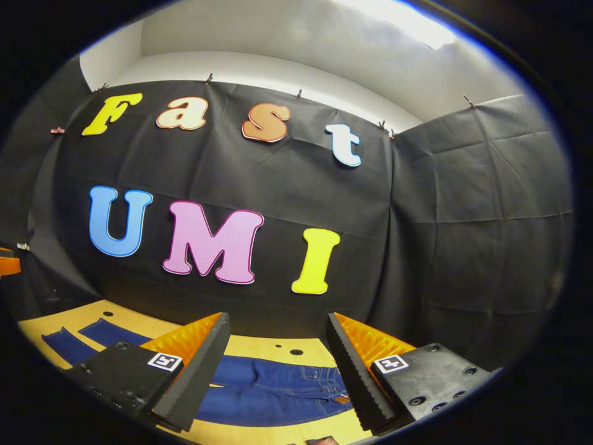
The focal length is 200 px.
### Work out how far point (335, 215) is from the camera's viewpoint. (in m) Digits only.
0.803

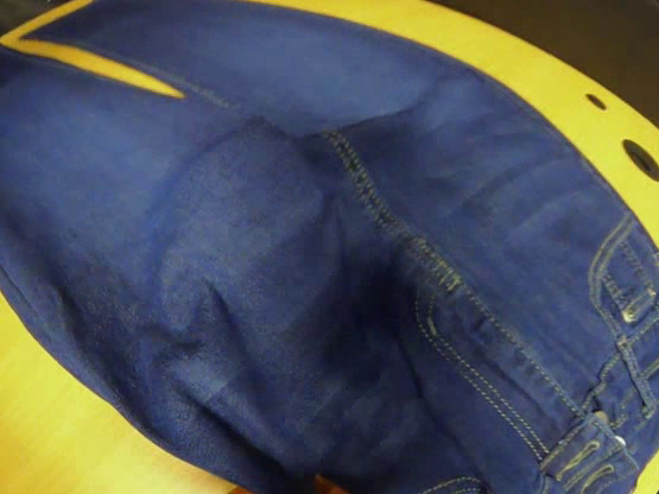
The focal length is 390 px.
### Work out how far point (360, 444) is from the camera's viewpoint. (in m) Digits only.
0.131

